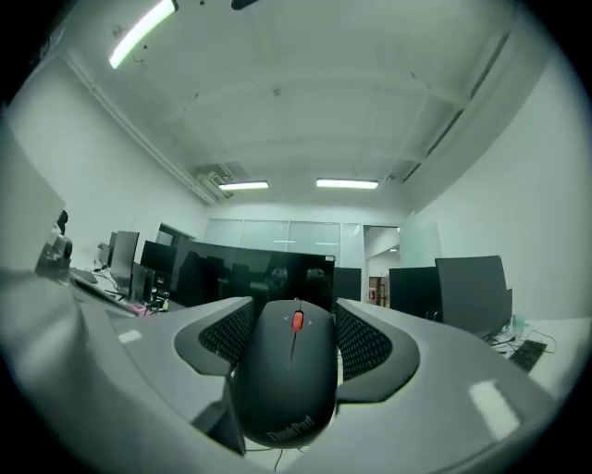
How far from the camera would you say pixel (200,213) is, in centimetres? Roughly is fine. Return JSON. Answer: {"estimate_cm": 342}
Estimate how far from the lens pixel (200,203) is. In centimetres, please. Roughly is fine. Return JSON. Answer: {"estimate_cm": 337}
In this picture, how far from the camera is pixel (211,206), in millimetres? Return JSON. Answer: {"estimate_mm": 3659}
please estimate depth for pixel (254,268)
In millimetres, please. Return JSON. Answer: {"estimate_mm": 402}
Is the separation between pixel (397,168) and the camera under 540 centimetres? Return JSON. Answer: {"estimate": true}
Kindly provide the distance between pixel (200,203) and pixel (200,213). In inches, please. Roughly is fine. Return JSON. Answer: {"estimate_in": 11}
